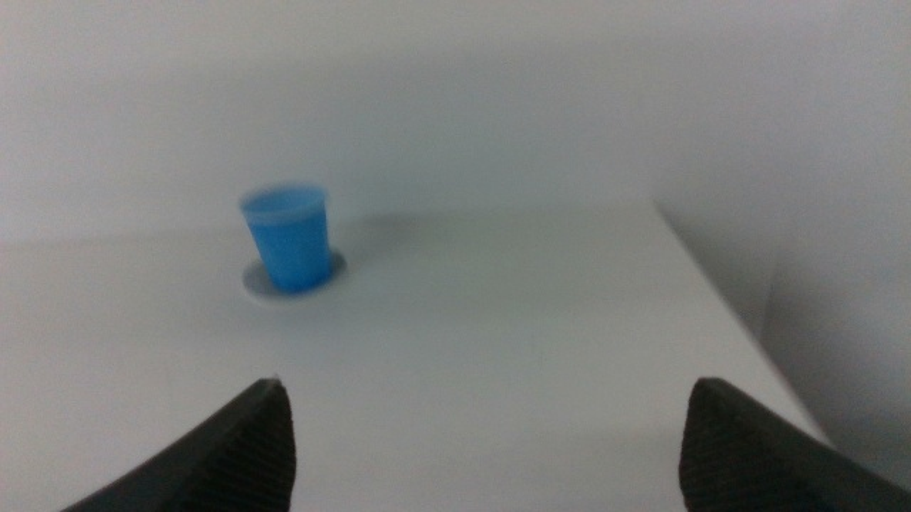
The cup is approximately 0.058 m in width.
distance from the mat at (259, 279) to the cup at (288, 236) is roughly 0.083 m
The actual length of the cup is close to 0.093 m.
